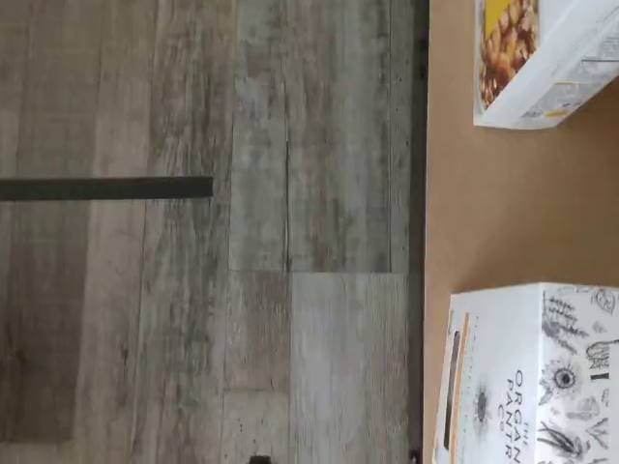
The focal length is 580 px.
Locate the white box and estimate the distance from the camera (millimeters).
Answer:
(537, 376), 222 millimeters

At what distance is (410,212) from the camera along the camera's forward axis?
19.11 inches

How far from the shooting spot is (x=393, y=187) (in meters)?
0.489

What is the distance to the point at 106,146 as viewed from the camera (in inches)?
19.62

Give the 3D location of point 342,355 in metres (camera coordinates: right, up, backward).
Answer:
(0.020, -0.091, -0.472)

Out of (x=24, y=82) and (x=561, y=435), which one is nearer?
(x=561, y=435)

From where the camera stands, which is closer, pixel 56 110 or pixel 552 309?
pixel 552 309

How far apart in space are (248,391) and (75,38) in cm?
33.8

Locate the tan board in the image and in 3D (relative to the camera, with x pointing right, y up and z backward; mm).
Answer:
(485, 212), at (117, 21, -410)

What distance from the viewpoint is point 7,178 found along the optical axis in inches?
19.53

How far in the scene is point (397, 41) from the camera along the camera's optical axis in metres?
0.504

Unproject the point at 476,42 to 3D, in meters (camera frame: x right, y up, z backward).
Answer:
(0.111, 0.141, -0.412)

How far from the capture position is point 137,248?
1.596 ft

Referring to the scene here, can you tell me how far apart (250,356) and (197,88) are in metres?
0.232

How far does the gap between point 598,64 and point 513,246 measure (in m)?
0.142

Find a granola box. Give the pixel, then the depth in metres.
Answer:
[542, 57], 0.298 metres

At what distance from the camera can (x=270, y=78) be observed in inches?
19.77

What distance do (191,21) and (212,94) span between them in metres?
0.068

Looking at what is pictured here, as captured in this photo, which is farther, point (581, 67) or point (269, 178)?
point (269, 178)

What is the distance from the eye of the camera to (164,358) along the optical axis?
474 millimetres
